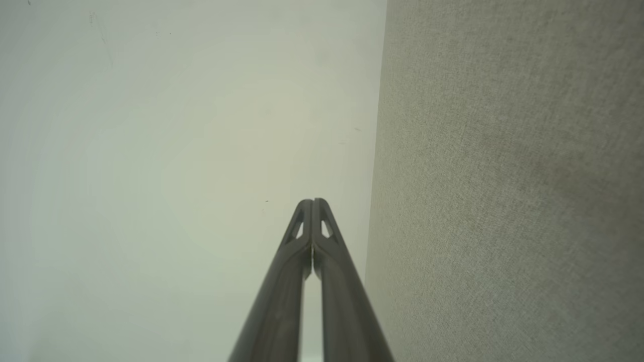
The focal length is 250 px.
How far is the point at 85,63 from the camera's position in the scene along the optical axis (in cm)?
33.3
